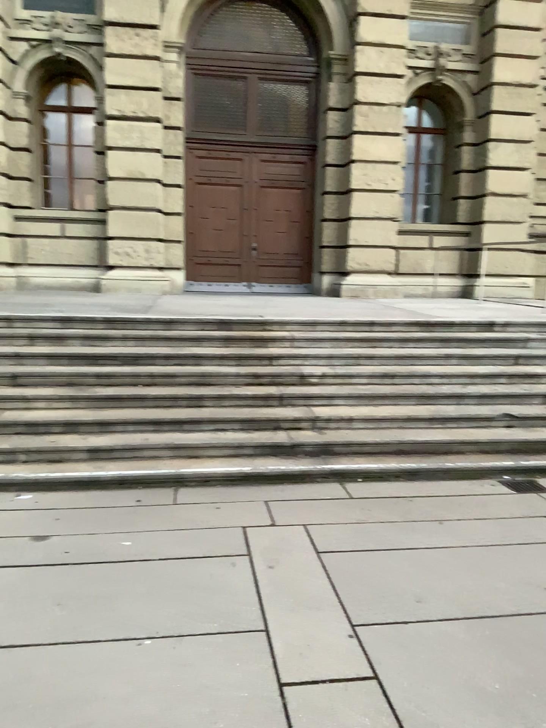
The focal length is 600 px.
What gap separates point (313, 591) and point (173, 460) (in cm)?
210

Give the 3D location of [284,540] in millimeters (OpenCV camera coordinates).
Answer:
(76, 1113, 3645)

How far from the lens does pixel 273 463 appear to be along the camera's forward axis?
4910 mm

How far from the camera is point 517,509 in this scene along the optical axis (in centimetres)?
419

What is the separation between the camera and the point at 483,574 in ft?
10.7

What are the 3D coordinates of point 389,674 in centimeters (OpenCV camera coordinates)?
(47, 128, 243)

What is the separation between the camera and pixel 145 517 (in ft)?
12.9

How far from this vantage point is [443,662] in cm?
251

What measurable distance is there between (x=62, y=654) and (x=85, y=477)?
2.19 metres

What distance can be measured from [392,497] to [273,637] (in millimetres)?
1947

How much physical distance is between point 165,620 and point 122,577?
0.48 meters

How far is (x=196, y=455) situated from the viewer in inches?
195

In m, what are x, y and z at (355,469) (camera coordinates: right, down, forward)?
(0.68, 0.92, 4.90)

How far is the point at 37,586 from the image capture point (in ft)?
10.0

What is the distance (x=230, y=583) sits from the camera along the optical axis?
123 inches

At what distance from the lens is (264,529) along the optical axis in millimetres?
3807

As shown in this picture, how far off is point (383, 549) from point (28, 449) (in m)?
2.89
